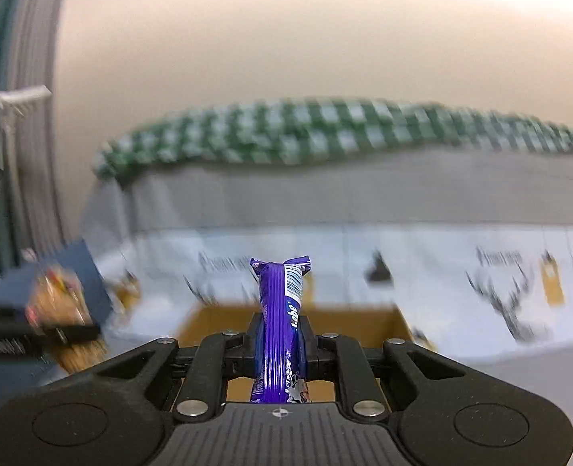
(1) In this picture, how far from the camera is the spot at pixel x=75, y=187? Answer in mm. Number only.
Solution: 882
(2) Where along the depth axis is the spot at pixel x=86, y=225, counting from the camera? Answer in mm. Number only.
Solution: 644
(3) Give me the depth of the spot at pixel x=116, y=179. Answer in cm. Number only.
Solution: 64.1
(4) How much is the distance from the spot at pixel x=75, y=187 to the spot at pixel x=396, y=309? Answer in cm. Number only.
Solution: 107.7
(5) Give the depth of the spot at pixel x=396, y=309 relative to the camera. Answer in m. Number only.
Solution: 0.373
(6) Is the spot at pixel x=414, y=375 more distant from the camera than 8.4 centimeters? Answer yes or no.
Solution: no
